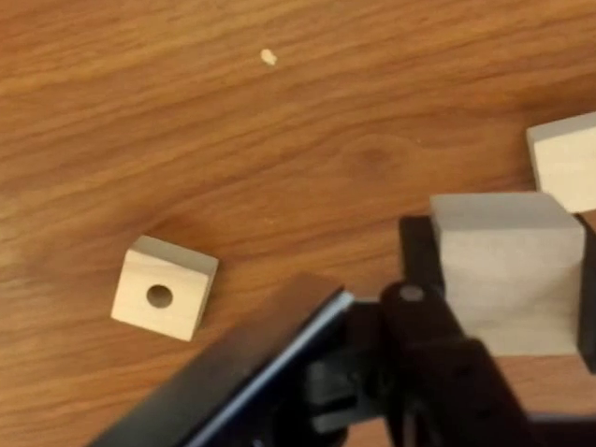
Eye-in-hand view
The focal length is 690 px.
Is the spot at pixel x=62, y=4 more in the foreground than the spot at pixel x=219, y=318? Yes
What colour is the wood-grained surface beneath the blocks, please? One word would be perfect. Brown
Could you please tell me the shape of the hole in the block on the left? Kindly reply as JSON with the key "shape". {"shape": "round"}
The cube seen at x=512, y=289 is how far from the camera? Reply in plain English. 0.145 m from the camera.
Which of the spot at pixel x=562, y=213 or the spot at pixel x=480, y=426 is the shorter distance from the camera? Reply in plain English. The spot at pixel x=480, y=426 is closer to the camera.
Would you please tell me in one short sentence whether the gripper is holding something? Yes, the gripper is holding a block.
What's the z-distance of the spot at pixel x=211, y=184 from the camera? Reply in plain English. The depth is 0.251 m.
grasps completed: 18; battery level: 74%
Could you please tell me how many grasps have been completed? 18 grasps
